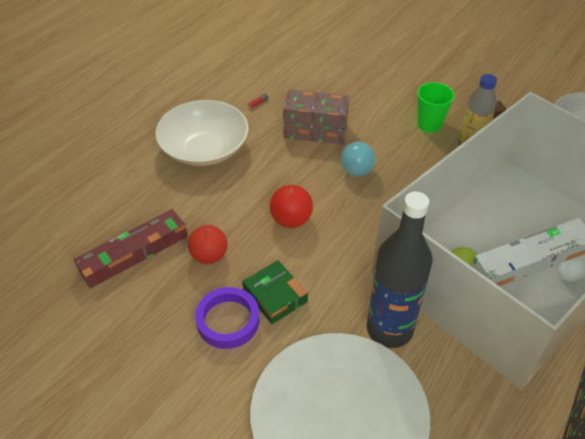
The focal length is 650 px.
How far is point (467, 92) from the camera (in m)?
1.440
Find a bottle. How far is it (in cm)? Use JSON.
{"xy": [400, 277], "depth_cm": 88.5}
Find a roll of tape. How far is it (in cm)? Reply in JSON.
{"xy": [220, 298], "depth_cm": 107.0}
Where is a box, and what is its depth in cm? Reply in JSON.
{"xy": [315, 116], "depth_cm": 128.6}
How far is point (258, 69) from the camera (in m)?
1.494
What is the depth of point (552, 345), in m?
0.932
